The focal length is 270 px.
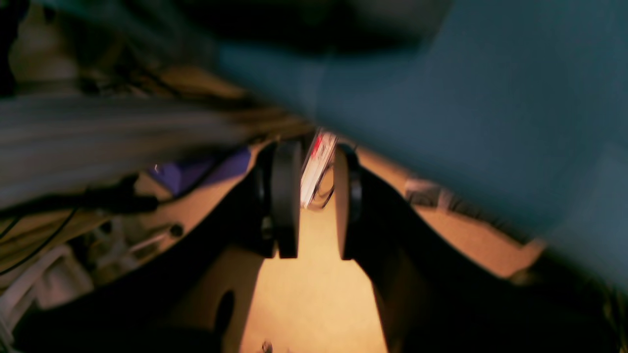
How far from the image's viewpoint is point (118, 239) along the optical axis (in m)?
1.289

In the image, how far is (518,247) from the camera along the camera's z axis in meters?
0.766

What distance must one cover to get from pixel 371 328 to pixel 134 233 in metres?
1.224

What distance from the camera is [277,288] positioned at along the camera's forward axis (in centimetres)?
120.8

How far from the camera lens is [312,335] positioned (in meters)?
1.205

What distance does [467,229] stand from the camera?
807 millimetres

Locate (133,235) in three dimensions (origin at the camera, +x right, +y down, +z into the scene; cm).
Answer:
(-91.7, 29.7, 135.2)

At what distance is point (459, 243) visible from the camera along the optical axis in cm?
83.0

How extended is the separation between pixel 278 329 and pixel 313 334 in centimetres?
18.8

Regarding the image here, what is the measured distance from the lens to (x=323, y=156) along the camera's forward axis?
0.875 metres

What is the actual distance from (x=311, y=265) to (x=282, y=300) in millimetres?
270

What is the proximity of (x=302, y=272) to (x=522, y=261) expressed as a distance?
2.483ft

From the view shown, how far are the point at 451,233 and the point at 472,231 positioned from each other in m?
0.060

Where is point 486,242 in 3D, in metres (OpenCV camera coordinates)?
(0.512, 0.196, 0.796)

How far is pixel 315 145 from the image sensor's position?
2.873 ft

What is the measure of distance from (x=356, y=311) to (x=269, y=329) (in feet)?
1.619

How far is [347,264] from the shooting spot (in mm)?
1025

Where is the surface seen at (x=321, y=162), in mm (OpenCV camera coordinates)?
(21, -49, 885)
